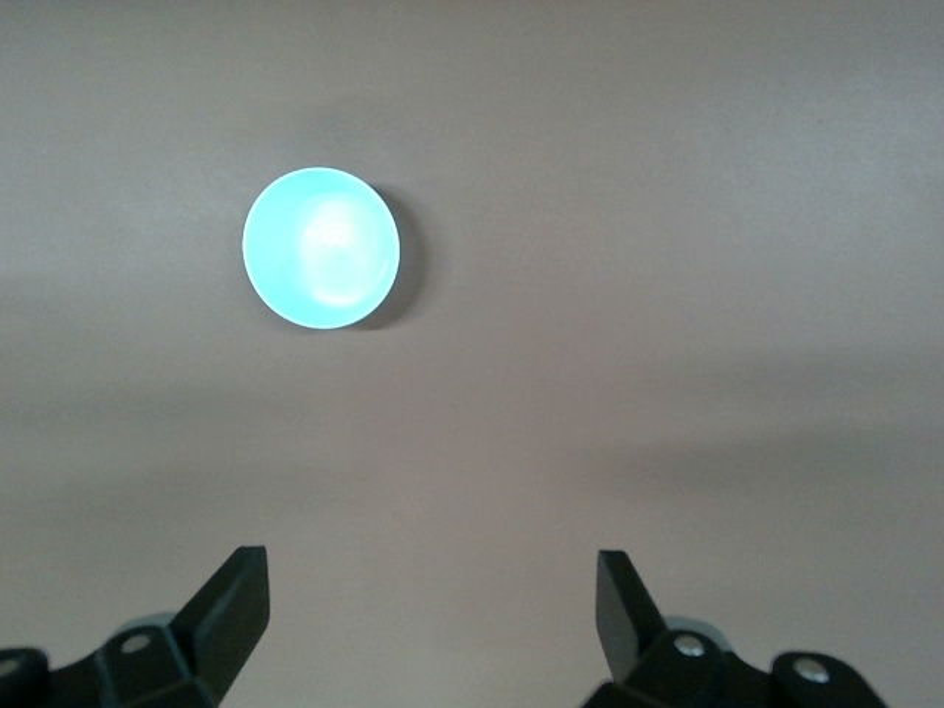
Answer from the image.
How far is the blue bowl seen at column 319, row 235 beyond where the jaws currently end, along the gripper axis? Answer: Ignoring sideways offset, the blue bowl is ahead of the fingertips along the gripper's axis by 319mm.
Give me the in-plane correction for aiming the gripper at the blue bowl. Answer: The lateral and vertical move bringing the gripper in line with the blue bowl is 114mm left and 123mm up.
